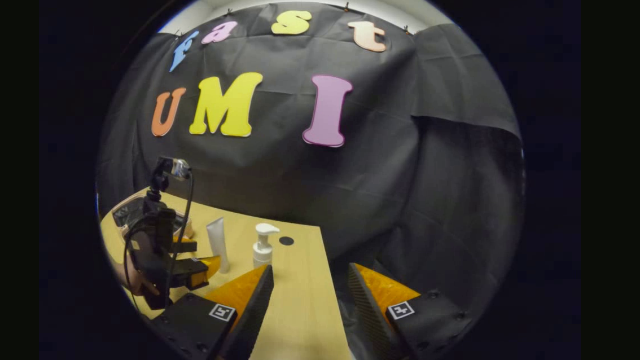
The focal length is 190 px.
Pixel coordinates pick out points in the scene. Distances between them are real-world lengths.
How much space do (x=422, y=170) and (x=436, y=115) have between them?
315mm

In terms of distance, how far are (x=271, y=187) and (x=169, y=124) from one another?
0.713 meters

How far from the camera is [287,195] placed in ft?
2.510

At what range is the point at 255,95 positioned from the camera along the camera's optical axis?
25.07 inches

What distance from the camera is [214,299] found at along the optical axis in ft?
0.219

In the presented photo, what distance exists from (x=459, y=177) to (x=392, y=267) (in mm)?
642

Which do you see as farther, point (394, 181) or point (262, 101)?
point (394, 181)

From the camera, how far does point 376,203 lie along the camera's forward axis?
2.695 ft

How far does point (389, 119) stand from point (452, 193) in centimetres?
46.7

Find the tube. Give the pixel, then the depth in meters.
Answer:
[218,243], 0.351 meters

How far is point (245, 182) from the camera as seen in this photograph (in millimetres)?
728

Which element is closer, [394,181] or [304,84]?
[304,84]

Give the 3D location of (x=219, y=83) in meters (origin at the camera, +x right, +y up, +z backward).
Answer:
(-0.454, 0.516, -0.604)

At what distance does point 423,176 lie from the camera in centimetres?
76.6

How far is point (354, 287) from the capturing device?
10.8 centimetres

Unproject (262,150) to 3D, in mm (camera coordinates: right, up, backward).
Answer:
(-236, 140, -694)

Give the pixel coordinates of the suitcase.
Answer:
[126,212]

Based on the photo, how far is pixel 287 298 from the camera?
36.4cm

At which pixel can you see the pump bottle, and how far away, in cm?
(262, 246), 35.7 cm

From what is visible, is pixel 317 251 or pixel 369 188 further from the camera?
pixel 369 188
